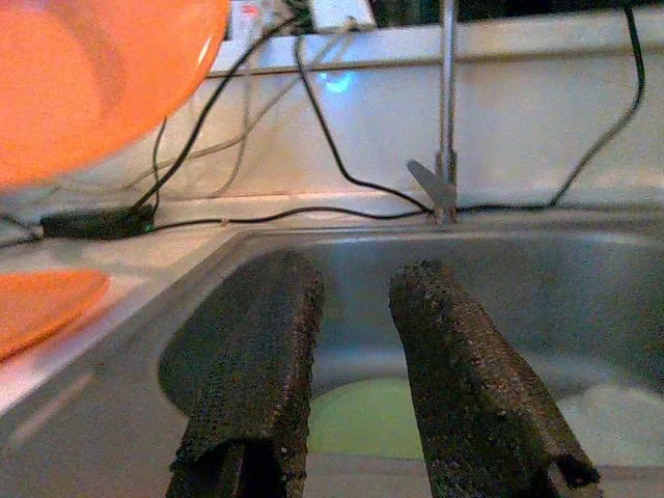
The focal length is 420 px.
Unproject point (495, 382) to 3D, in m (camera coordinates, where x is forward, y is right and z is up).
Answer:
(0.062, 0.024, -0.021)

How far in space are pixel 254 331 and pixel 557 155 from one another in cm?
57.2

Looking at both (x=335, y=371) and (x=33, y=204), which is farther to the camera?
(x=33, y=204)

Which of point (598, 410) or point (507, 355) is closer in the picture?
point (507, 355)

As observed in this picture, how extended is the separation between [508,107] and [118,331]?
1.635ft

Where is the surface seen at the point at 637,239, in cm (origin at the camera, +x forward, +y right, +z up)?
(43.3, 32.0, 0.5)

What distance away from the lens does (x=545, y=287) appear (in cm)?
47.1

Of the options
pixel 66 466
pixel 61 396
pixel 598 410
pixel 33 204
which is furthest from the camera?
pixel 33 204

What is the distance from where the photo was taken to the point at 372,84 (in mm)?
525

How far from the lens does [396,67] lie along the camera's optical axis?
517mm

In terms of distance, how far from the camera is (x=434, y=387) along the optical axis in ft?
0.252

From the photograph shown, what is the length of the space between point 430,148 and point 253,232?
252 mm

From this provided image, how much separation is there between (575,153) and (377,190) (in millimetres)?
259

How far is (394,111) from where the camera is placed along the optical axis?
1.743ft

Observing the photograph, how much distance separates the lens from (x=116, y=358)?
230 millimetres

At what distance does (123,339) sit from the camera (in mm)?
253

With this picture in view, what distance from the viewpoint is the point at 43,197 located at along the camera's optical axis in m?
0.596
